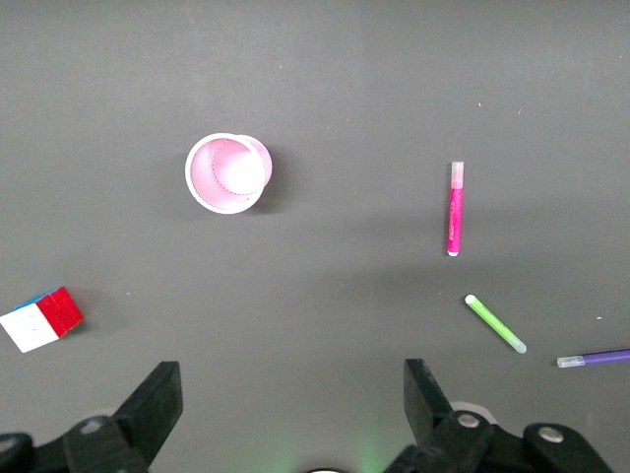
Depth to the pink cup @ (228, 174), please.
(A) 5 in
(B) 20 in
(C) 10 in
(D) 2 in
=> (B) 20 in
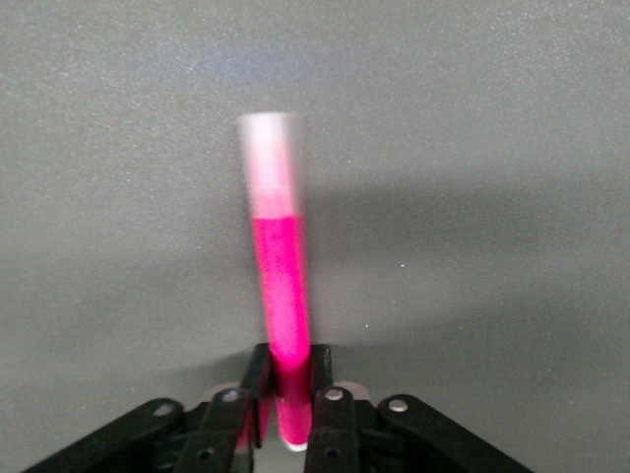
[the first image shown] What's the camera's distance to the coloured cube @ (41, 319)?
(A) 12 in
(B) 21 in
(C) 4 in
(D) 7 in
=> (B) 21 in
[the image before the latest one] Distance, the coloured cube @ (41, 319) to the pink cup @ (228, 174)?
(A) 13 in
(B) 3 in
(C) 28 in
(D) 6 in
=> (A) 13 in
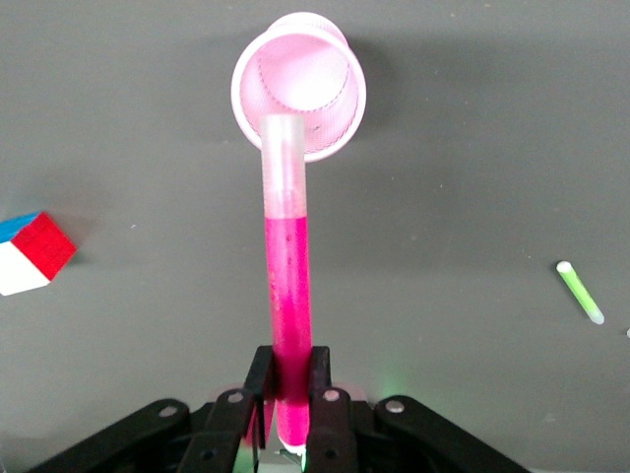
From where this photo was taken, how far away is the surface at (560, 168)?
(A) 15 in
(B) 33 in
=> (A) 15 in
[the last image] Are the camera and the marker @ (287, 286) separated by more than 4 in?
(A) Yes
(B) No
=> (A) Yes
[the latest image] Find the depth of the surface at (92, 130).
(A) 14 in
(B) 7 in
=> (A) 14 in
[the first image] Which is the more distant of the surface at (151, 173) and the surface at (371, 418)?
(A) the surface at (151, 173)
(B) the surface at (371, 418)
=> (B) the surface at (371, 418)
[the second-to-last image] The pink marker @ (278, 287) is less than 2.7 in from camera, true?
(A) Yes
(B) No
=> (B) No
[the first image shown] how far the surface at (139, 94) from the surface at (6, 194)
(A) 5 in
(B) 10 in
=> (B) 10 in
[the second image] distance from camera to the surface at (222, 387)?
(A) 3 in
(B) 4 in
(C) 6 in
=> (C) 6 in
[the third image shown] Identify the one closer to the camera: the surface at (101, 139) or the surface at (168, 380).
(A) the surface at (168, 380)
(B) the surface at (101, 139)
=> (B) the surface at (101, 139)
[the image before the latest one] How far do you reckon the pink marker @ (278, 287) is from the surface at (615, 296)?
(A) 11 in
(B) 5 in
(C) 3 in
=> (B) 5 in
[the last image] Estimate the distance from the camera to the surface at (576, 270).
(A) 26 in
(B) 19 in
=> (B) 19 in
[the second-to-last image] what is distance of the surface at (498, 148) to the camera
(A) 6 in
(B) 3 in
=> (A) 6 in
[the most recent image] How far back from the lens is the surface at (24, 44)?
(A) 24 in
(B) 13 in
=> (B) 13 in
